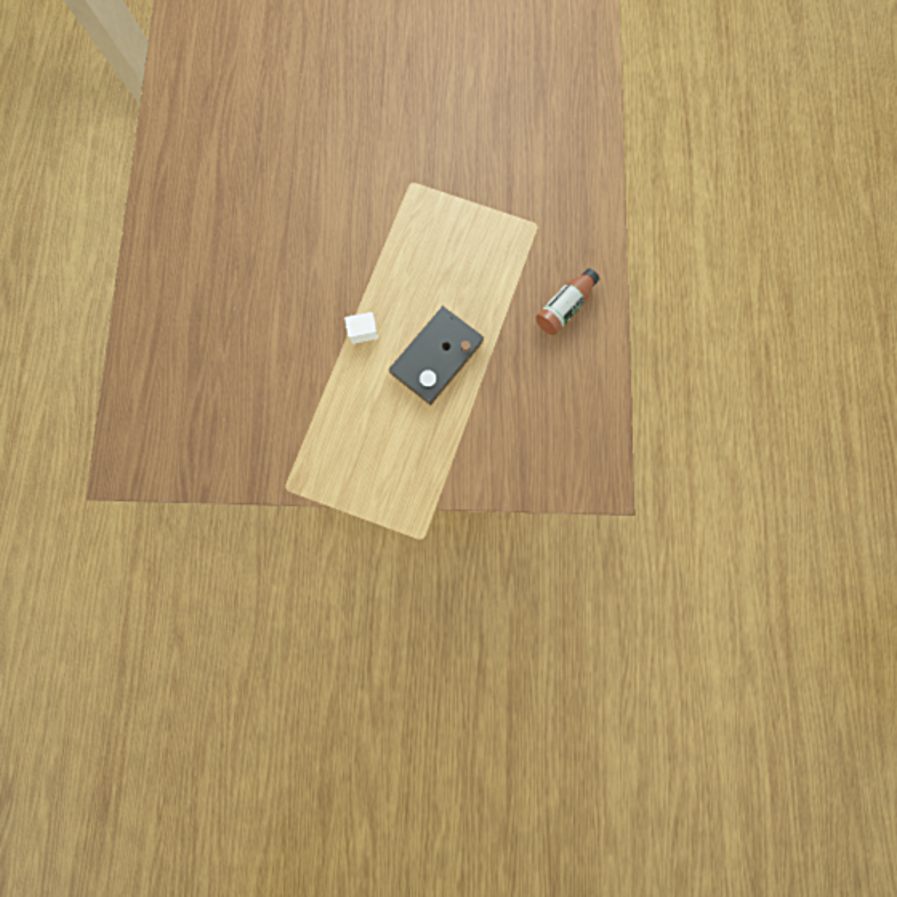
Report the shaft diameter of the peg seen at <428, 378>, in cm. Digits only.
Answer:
2.6
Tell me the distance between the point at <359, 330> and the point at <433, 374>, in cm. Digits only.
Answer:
14.8
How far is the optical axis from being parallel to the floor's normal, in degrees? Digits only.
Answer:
9
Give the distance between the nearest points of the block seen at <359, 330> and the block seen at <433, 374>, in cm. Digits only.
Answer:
5.7
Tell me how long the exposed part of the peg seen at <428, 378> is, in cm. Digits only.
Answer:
1.2
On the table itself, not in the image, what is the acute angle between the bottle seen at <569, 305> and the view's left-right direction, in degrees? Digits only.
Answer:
47
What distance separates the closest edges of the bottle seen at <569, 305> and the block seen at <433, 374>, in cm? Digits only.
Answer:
9.8
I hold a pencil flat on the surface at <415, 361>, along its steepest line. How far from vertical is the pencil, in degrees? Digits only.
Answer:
90
